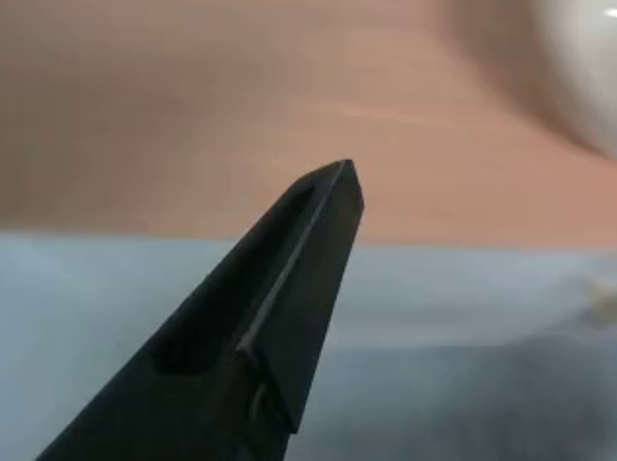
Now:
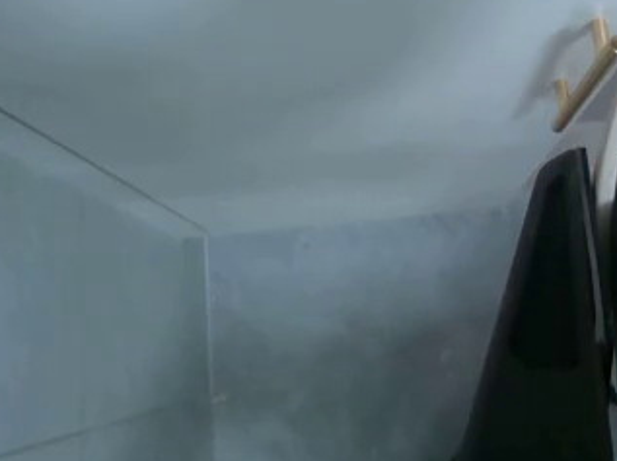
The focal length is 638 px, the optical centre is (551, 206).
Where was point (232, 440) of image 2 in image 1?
out of view
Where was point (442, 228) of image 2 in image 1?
[431, 357]
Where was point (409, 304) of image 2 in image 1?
[390, 431]
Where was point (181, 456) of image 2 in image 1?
out of view
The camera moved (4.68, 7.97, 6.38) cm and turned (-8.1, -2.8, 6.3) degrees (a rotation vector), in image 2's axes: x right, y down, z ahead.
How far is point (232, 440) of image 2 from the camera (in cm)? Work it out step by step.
In image 1: out of view, so can't triangulate
Depth ~ 86.8 cm
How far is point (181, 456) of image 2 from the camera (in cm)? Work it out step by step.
In image 1: out of view, so can't triangulate
Depth ~ 75.0 cm
